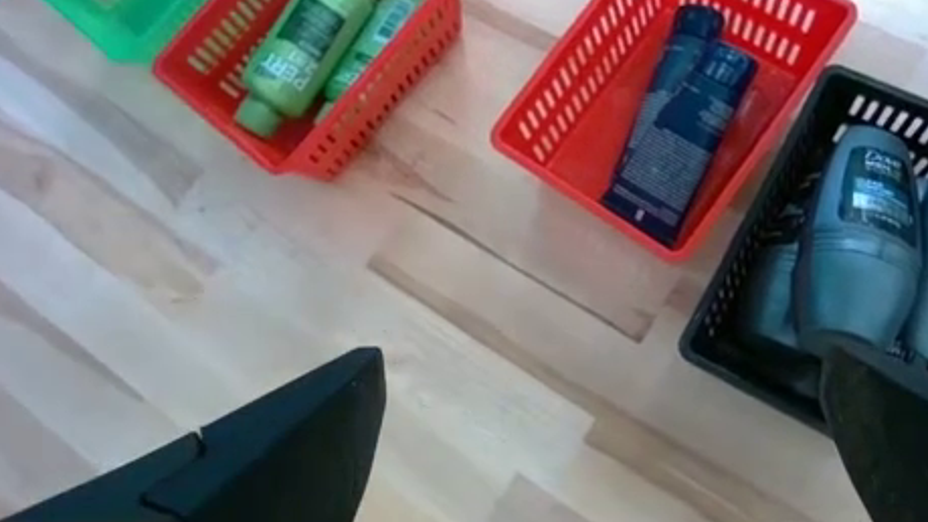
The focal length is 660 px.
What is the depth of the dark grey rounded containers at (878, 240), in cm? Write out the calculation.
True size ≈ 4.5 cm
Endpoints: (801, 240), (920, 240)
Size in the image = 920 - 801 = 119 px
Depth = focal length · true size / size in the image = 660 · 4.5 / 119 = 25.0 cm
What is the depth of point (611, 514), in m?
0.319
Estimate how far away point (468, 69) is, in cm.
39.3
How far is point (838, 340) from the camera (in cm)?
24.3
